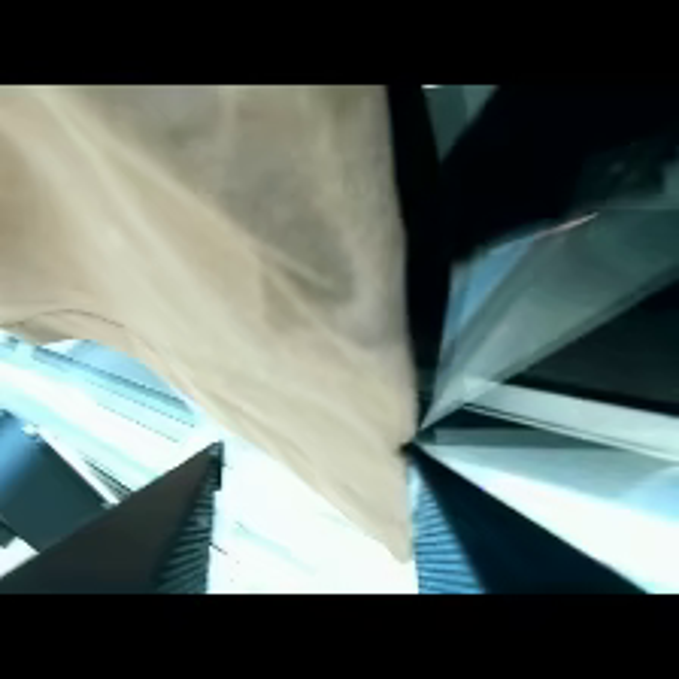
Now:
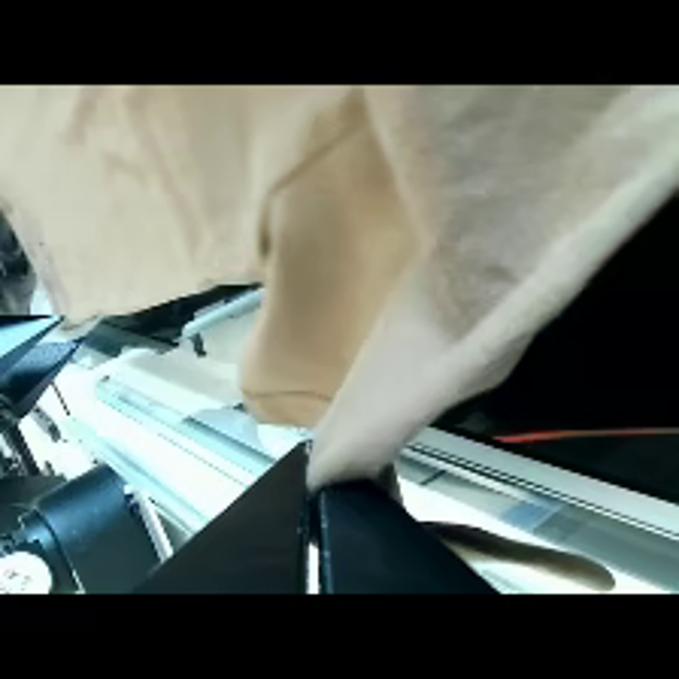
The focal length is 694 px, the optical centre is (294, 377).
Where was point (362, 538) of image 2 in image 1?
on the gripper
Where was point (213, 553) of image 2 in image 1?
on the gripper
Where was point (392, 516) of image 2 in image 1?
on the gripper
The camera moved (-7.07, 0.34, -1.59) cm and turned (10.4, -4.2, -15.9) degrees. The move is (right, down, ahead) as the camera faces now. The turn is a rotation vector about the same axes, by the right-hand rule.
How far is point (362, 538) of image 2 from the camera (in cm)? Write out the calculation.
Match in image 1: it moves with the camera, so can't triangulate
Estimated depth ≈ 11.6 cm
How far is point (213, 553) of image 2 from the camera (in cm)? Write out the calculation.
Match in image 1: it moves with the camera, so can't triangulate
Estimated depth ≈ 11.0 cm
